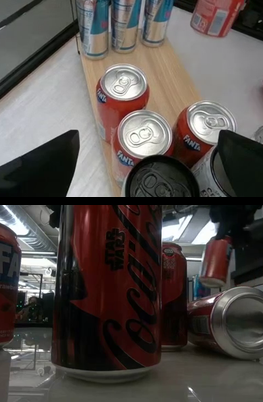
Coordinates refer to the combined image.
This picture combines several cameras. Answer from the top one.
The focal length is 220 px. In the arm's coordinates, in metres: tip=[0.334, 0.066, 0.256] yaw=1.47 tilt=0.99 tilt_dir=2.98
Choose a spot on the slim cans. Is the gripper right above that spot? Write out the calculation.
Slim cans: at (126, 12)
Spot straight below the gripper: (132, 177)
Gap right in the image ~ -0.002 m
Gap up in the image ~ 0.290 m
Image right, in the arm's axes = (cos(yaw), sin(yaw)) = (cos(1.47), sin(1.47)) = (0.101, 0.995)
Image up, in the arm's axes = (-sin(yaw), cos(yaw)) = (-0.995, 0.101)
Move = gap right * image right + gap up * image up = -0.002 * (0.101, 0.995) + 0.290 * (-0.995, 0.101) = (-0.289, 0.027) m
New position = tip + move = (0.334, 0.066) + (-0.289, 0.027) = (0.045, 0.093) m
Length of the move = sqrt((-0.289)**2 + 0.027**2) = 0.290 m
Lined up (within 0.02 m)? 0.290 >= 0.02, so no
